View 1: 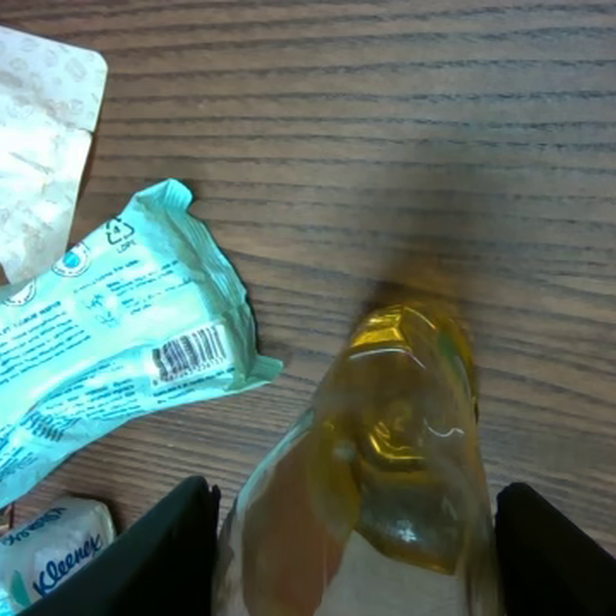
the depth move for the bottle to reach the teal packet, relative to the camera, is farther
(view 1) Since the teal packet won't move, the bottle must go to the left in the image to meet it.
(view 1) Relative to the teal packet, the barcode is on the right in the image.
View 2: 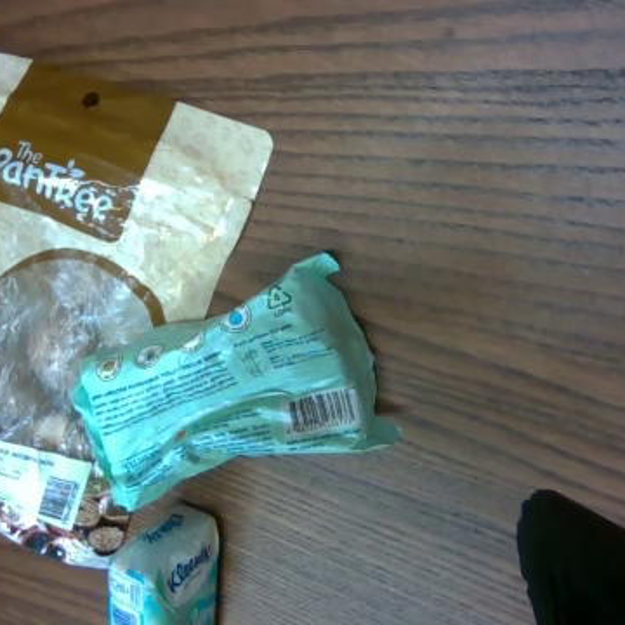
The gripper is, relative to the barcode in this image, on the left.
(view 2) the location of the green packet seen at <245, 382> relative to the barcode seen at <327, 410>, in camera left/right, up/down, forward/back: 31 millimeters to the left, 10 millimeters up and 6 millimeters forward
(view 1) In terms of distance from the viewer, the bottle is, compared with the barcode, closer.
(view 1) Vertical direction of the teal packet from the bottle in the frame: up
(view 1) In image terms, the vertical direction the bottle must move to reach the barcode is up.
